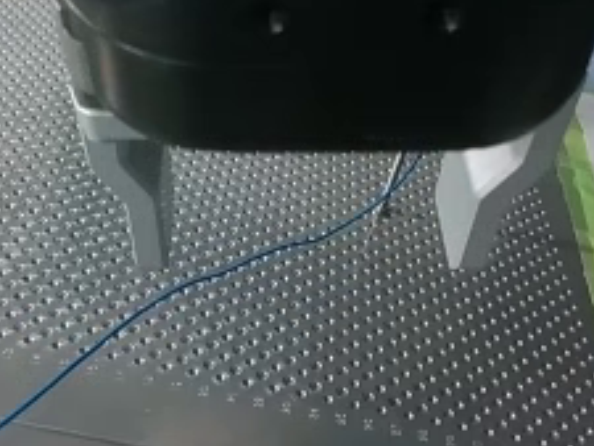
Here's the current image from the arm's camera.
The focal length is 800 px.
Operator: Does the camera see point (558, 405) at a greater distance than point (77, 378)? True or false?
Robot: True
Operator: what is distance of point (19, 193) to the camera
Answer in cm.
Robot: About 68.2cm
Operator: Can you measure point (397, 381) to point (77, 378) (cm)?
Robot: About 23.7cm
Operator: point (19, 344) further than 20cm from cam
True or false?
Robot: True
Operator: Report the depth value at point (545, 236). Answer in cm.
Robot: About 81.3cm
